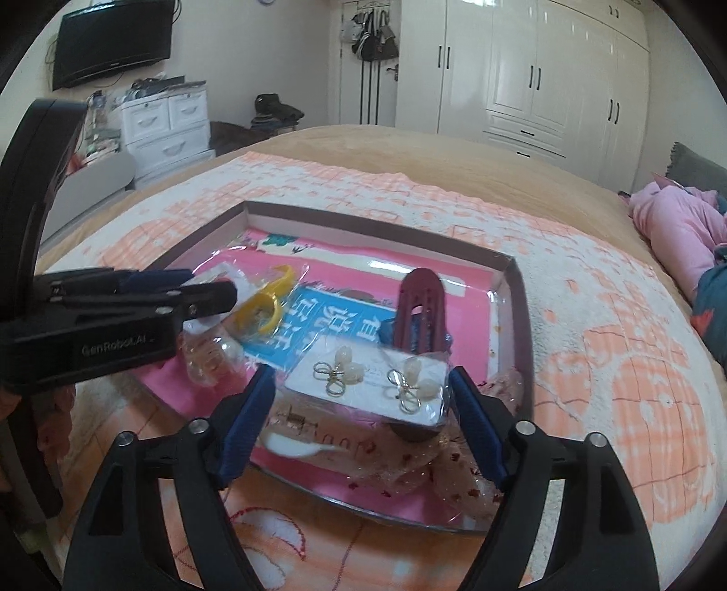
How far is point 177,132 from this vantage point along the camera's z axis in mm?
1046

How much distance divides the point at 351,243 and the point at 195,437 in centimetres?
24.5

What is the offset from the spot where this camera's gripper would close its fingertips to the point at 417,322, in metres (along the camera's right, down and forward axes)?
(0.034, -0.022, 0.040)

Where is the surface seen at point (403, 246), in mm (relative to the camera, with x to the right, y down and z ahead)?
(42, -51, 266)

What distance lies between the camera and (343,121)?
9.312 ft

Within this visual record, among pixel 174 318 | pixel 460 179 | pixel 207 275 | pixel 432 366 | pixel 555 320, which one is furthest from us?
pixel 460 179

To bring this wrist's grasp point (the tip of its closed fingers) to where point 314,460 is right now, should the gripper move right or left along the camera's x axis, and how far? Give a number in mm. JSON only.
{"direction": "left", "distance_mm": 21}

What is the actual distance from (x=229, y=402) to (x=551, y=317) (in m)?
0.260

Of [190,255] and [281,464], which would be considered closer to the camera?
[281,464]

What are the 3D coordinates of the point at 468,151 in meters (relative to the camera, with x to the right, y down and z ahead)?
(0.426, -0.582, 0.933)

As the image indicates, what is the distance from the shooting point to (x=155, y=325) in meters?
0.079

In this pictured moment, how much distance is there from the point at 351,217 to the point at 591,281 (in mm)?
315

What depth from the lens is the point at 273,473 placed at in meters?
0.096

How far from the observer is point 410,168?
0.575 metres

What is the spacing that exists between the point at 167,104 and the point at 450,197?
1.486 m

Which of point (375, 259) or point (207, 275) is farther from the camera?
point (375, 259)

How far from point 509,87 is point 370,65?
1524 millimetres

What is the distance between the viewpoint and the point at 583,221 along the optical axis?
477 millimetres

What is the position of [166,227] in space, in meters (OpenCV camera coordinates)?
(-0.284, -0.104, 0.327)

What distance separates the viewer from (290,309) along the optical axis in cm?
21.6

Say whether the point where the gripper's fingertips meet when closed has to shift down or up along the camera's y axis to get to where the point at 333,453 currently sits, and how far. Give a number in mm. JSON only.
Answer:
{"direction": "down", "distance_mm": 32}

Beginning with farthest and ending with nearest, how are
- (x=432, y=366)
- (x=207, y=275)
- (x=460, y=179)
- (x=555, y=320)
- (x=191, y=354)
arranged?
(x=460, y=179), (x=555, y=320), (x=207, y=275), (x=191, y=354), (x=432, y=366)

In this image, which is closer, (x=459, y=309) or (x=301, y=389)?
(x=301, y=389)

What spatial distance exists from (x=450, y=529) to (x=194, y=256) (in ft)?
0.986

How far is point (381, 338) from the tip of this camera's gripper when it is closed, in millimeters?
56

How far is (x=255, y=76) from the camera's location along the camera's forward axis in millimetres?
1654

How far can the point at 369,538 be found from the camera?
0.330ft
